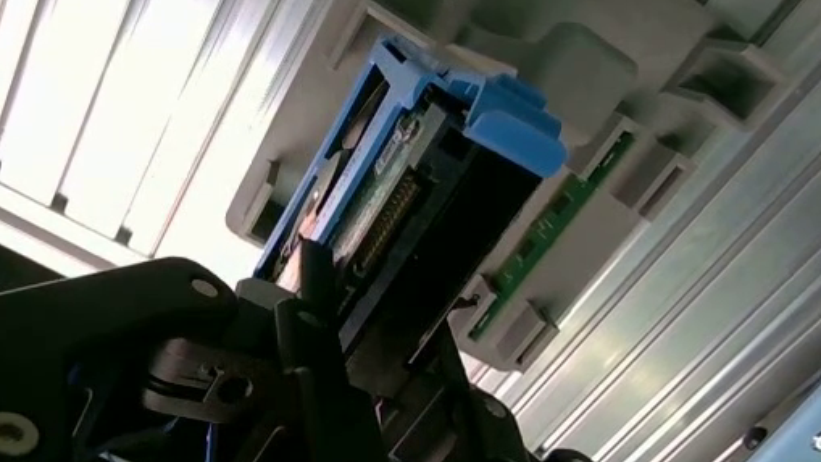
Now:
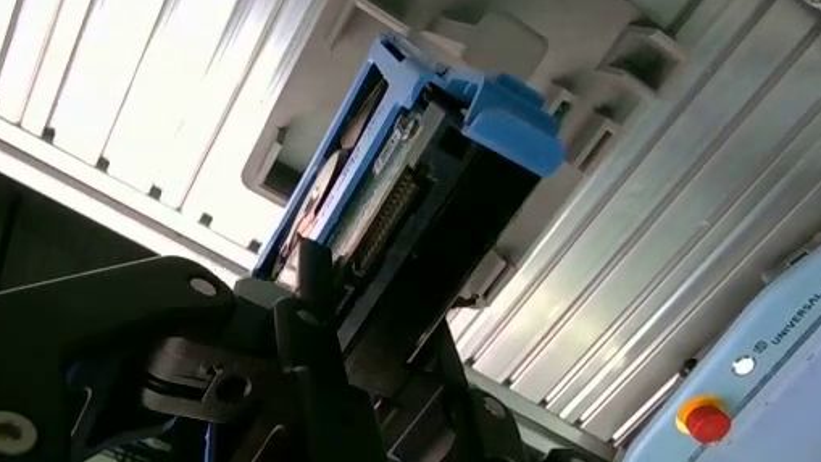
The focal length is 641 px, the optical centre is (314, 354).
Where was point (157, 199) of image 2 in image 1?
[125, 245]
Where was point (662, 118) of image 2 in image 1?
[737, 149]
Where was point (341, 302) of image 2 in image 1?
moved
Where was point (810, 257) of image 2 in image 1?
out of view
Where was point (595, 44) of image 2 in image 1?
[663, 60]
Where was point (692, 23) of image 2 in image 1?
[785, 31]
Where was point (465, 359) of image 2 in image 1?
hidden
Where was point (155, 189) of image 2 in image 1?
[123, 233]
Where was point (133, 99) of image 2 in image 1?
[93, 127]
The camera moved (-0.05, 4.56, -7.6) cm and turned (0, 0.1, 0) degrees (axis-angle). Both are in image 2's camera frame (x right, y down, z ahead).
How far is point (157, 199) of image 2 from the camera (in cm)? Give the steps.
Same point in image 1: (125, 245)
Lens distortion: small
Without the rotation = (125, 245) rotated by (0, -0.1, 0) degrees = (124, 245)
Shift in y = 245 − 199 = 46 px
Pixels from centre = 245 − 354 = -109 px
Depth = (focal length × move down − pixels from centre × move ahead) ÷ shift = (641 × 4.56 − (-109) × (-7.6)) ÷ 46 = (2922.96 − 828.4) ÷ 46 = 2094.56 ÷ 46 = 45.5 cm
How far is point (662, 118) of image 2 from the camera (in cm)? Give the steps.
Same point in image 1: (737, 149)
Lens distortion: small
Without the rotation = (737, 149) rotated by (0, -0.1, 0) degrees = (735, 149)
Shift in x = 735 − 662 = 73 px
Pixels from centre = 735 − 314 = 421 px
Depth = (focal length × move right − pixels from centre × move ahead) ÷ shift = (641 × (-0.05) − 421 × (-7.6)) ÷ 73 = (-32.05 − (-3199.6)) ÷ 73 = 3167.55 ÷ 73 = 43.4 cm
